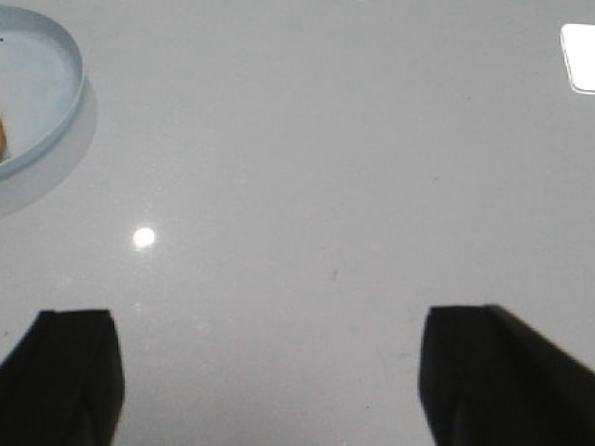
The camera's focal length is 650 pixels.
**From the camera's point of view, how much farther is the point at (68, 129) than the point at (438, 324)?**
About 36.5 cm.

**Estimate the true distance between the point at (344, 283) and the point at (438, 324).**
About 30.3 cm.

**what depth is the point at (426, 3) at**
About 56.2 cm.

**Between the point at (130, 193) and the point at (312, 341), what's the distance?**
About 16.1 cm.

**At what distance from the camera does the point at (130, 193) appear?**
About 44.1 cm.

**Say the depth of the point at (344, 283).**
About 40.9 cm.

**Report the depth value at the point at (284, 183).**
About 44.9 cm.

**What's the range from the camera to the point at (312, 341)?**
About 38.8 cm.

